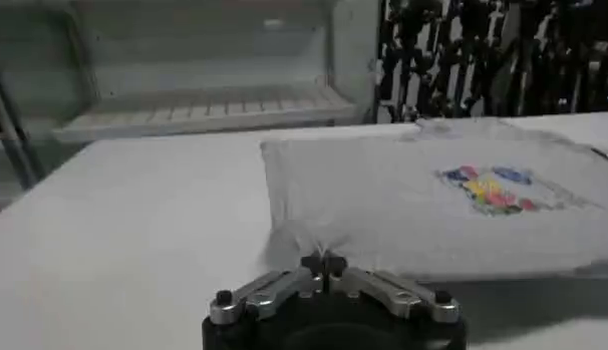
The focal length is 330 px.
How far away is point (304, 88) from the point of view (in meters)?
1.322

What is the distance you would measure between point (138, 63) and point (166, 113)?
335 millimetres

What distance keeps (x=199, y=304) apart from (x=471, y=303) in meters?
0.244

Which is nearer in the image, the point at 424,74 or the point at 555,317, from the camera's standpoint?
the point at 555,317

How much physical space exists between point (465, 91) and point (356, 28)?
0.678 metres

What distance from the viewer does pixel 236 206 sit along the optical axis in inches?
17.58

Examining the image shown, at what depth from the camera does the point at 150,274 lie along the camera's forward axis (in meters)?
0.331

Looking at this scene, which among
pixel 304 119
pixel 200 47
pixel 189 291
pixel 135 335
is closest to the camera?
pixel 135 335

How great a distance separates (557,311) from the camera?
0.928 ft

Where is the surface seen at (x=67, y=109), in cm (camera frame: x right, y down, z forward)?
(-75.9, -20.9, 105.5)

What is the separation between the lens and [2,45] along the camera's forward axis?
0.896 meters

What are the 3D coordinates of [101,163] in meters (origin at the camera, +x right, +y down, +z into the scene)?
(-0.352, -0.019, 0.571)

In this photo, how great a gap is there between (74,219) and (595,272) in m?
0.558

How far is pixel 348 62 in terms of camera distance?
116.0 centimetres

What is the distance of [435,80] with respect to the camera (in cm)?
128.5

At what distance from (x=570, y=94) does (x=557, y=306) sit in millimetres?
1489

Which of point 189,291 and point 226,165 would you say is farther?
point 226,165

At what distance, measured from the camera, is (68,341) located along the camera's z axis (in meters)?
0.263

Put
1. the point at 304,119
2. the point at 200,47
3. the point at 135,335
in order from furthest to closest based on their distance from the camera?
the point at 200,47
the point at 304,119
the point at 135,335

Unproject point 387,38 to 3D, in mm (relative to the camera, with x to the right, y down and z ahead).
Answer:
(329, -536, 1308)

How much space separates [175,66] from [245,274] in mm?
1171

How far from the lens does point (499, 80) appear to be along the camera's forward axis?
1.440 m

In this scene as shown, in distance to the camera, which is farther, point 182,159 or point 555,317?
point 182,159
